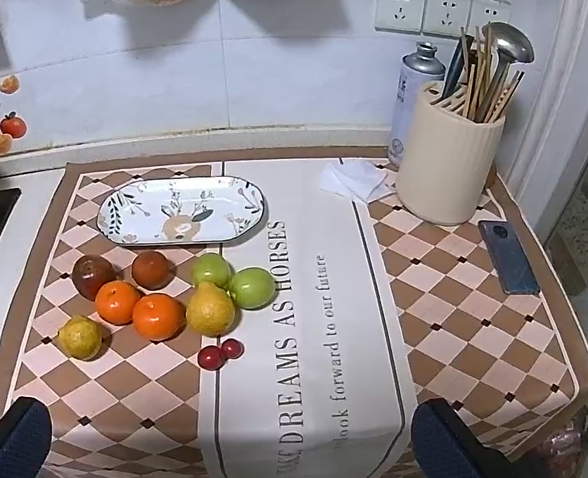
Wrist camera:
From the viewpoint of this photo, the spot at (336, 398) is 50.4 cm away.
From the viewpoint of this photo, the spot at (109, 131) is 79.4 cm away.
Looking through the camera, the spot at (309, 360) is about 53.9 cm away.
